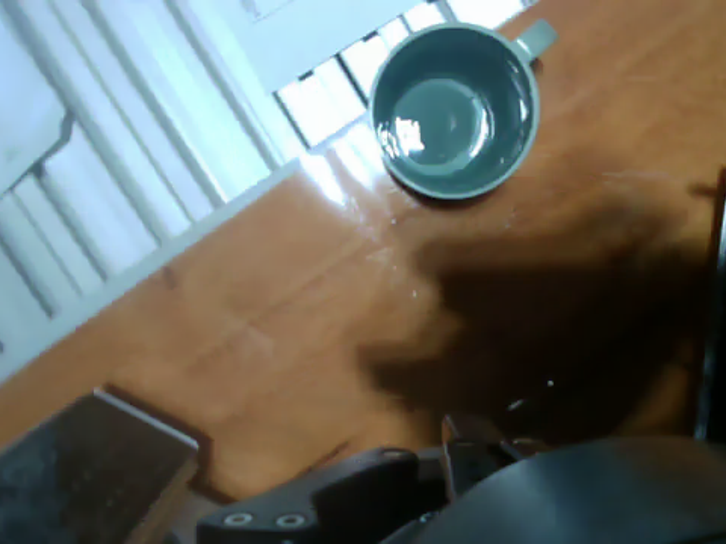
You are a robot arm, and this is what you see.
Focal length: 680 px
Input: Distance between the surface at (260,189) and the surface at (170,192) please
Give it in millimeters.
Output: 60
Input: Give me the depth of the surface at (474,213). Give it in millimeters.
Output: 437
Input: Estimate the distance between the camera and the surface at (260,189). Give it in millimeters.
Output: 441
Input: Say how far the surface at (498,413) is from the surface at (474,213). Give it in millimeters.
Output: 130
